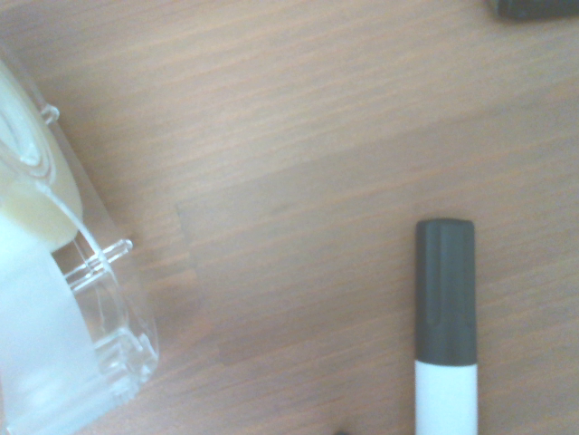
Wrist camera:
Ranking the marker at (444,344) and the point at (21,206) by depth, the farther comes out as the marker at (444,344).
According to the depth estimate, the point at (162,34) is 0.148 metres from the camera.
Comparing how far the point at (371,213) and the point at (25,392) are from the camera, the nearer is the point at (25,392).
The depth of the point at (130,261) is 0.145 metres.
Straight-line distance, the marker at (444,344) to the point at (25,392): 0.091 metres.
